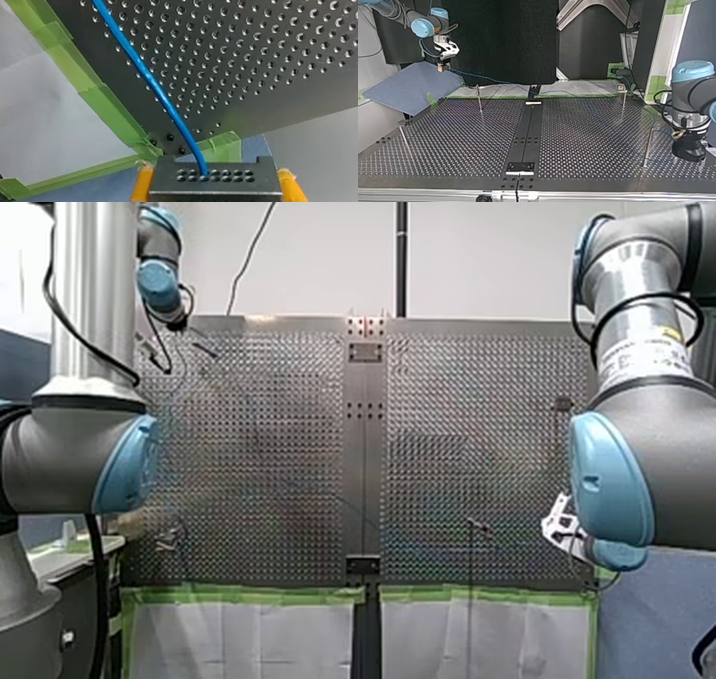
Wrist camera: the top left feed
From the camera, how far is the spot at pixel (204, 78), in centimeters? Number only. 43.8
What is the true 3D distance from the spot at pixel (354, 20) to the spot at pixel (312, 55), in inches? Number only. 2.2
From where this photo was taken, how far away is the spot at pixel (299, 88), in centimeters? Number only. 42.5
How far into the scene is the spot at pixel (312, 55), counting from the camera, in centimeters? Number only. 39.4
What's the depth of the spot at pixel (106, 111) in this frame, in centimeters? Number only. 50.1
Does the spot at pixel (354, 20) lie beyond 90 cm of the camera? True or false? false
